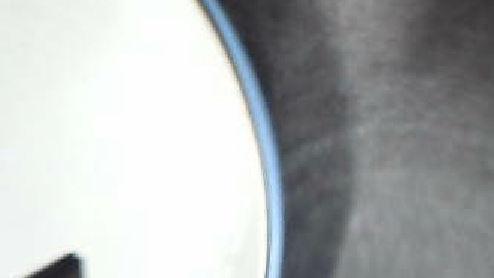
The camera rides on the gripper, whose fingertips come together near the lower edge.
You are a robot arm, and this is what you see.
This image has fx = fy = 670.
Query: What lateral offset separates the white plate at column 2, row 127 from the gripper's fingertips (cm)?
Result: I'd say 9.7 cm to the left.
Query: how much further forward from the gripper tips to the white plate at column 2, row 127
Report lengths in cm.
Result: It's 10.0 cm.
